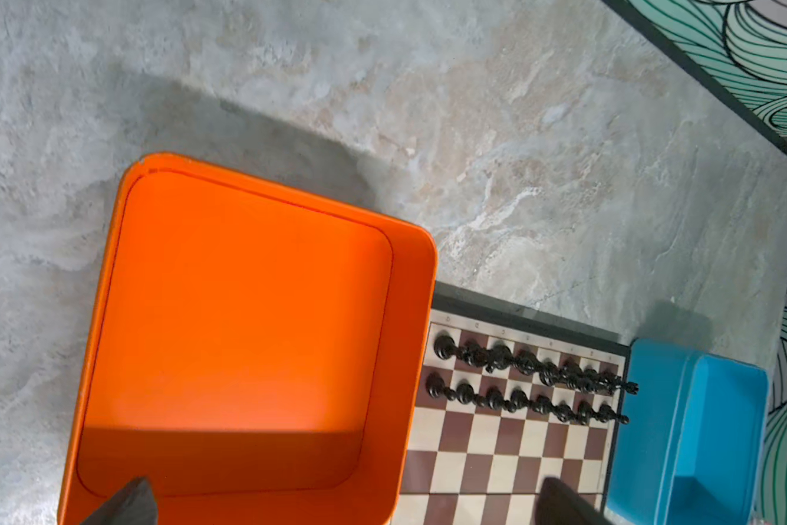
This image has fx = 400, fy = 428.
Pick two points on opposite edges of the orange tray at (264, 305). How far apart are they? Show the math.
True span ≈ 19.6 cm
Edges: (88, 342), (413, 399)
Span in pixels = √((413 - 88)² + (399 - 342)²) = 330 px
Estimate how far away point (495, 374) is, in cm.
34.1
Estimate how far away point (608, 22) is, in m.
0.409
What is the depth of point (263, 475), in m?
0.270
